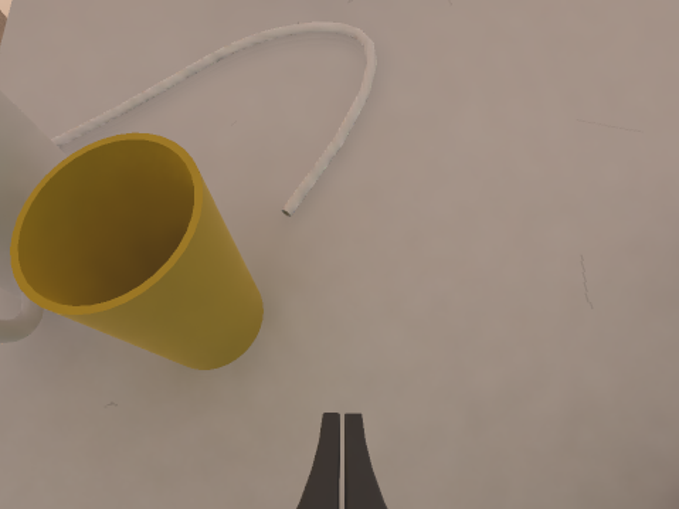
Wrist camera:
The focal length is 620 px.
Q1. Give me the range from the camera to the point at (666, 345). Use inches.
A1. 9.5 inches

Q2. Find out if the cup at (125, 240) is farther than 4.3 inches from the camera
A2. yes

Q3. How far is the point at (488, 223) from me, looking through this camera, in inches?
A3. 11.2 inches

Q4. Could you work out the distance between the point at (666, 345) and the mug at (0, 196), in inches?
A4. 10.6 inches

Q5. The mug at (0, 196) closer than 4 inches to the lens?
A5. no

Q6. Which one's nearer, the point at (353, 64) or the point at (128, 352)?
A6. the point at (128, 352)

